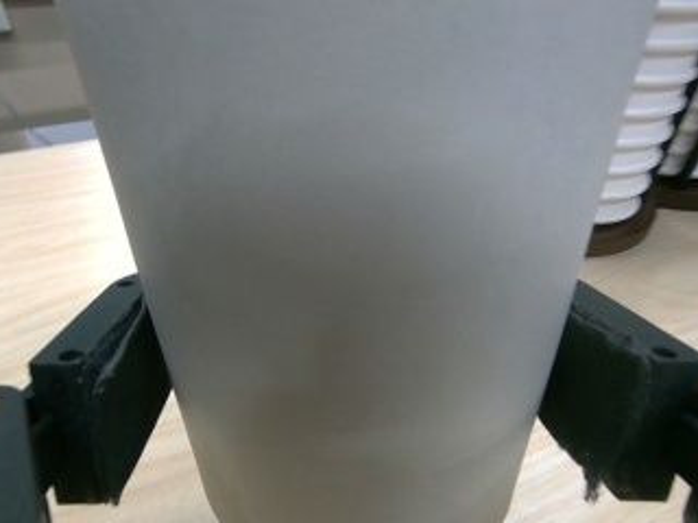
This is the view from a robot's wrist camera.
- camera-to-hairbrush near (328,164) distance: no hairbrush visible
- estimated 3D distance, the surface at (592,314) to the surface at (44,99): 1696 millimetres
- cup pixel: (356,238)
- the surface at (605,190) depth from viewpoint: 243 millimetres
